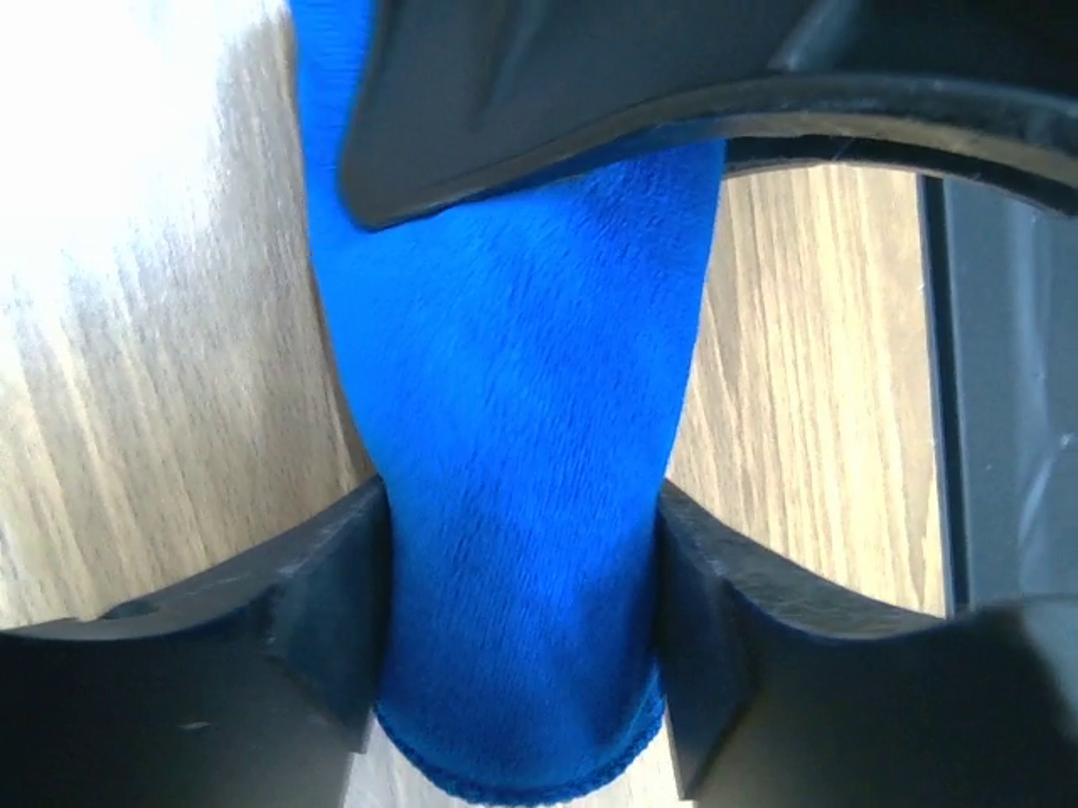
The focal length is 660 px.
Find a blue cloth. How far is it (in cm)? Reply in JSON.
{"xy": [514, 332], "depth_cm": 11.1}
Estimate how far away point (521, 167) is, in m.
0.096
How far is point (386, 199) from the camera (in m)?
0.114
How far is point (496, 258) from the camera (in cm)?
10.9
